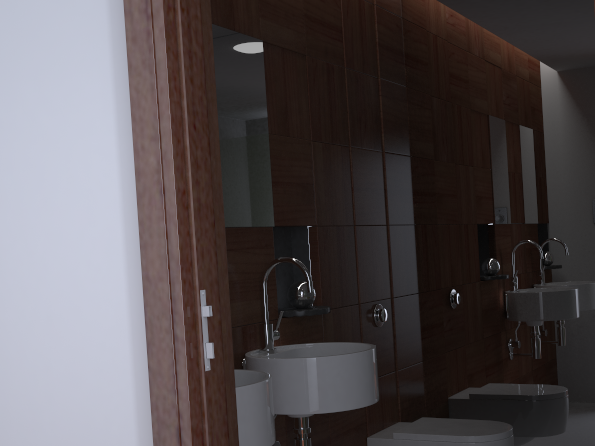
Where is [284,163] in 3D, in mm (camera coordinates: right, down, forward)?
(-46, -209, 3145)

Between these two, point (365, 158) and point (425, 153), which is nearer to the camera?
point (365, 158)

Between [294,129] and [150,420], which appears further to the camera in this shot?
[294,129]

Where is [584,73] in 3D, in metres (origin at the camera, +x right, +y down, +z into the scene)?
(1.19, -0.62, 3.75)

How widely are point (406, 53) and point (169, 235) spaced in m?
2.88

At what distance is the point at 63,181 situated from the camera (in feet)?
5.43

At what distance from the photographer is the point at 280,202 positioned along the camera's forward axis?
3103 millimetres

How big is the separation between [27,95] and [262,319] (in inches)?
56.0

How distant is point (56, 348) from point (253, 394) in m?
0.59

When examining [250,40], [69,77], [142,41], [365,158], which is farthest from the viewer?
[365,158]

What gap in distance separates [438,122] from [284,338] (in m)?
1.49

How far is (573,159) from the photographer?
3765 mm

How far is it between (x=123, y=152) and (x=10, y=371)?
0.51 meters

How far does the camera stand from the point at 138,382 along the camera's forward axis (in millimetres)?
1568

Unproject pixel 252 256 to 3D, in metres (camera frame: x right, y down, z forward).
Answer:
(-0.15, 0.11, 2.92)

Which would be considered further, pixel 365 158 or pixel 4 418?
pixel 365 158

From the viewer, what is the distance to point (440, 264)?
160 inches

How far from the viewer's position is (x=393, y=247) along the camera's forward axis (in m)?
3.89

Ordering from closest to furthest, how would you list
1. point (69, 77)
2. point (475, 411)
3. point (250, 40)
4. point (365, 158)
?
point (69, 77) → point (250, 40) → point (365, 158) → point (475, 411)

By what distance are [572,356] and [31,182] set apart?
2.74m

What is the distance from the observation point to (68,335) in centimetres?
165

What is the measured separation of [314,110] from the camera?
3.36m

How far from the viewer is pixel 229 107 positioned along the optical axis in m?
2.86
